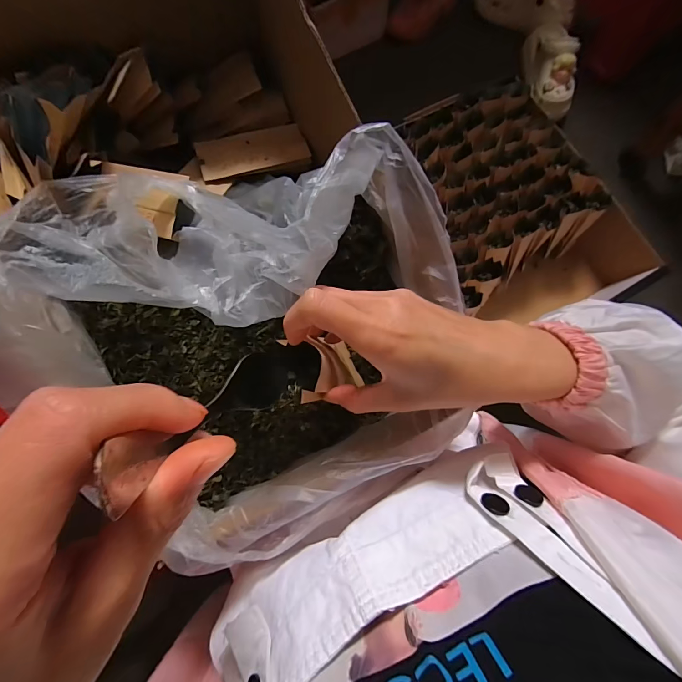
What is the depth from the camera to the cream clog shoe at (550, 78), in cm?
86.3
